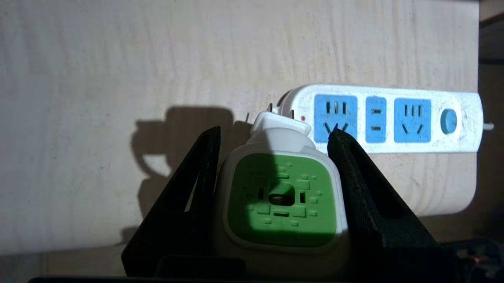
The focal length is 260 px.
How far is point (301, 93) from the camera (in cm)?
19.3
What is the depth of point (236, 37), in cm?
21.1
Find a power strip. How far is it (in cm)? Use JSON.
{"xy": [399, 120], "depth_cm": 20.6}
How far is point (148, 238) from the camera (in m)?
0.068
